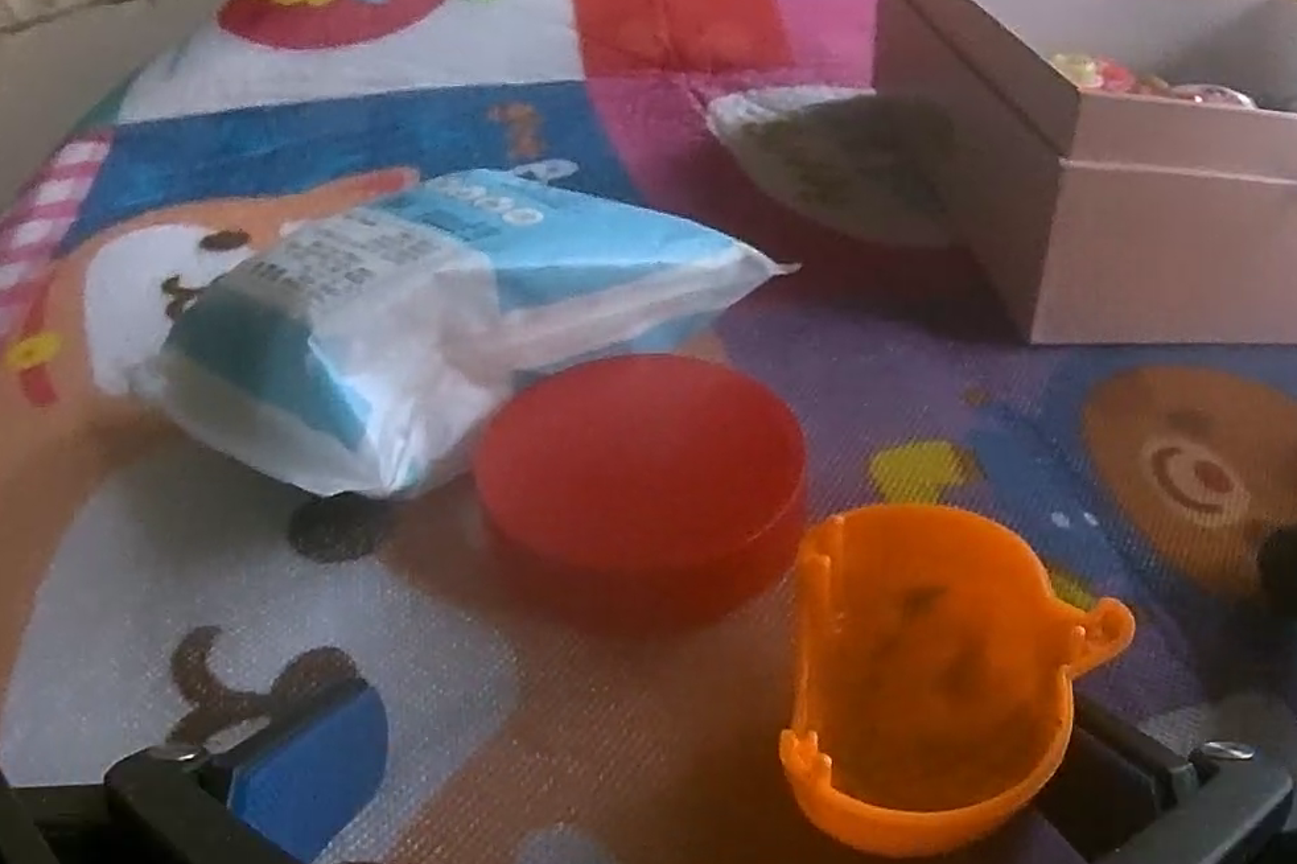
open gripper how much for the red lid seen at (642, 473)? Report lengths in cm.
6.0
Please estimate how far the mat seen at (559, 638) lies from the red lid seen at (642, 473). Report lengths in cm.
3.4
